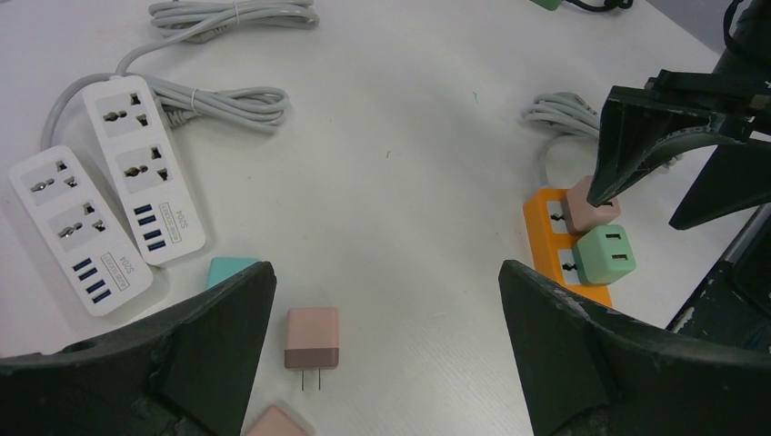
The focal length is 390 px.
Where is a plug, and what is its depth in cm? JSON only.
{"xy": [603, 254], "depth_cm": 31.2}
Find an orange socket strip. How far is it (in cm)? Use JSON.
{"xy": [553, 242], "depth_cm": 35.9}
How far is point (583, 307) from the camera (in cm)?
9.6
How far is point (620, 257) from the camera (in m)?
0.312
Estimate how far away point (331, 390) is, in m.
0.312
